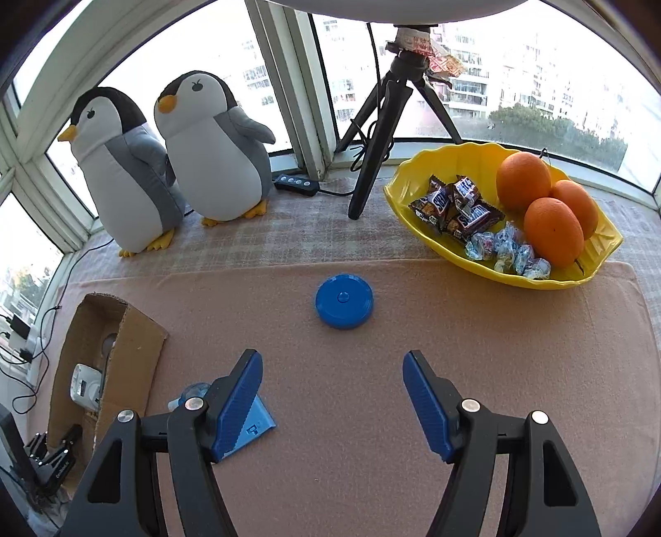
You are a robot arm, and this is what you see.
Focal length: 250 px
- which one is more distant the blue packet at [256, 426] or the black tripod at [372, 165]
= black tripod
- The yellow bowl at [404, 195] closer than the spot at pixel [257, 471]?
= no
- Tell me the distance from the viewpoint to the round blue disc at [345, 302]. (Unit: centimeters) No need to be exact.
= 22
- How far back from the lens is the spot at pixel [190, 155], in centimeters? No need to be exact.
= 24
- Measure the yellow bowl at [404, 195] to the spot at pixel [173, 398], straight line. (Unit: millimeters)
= 316
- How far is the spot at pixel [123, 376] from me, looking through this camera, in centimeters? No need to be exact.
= 17
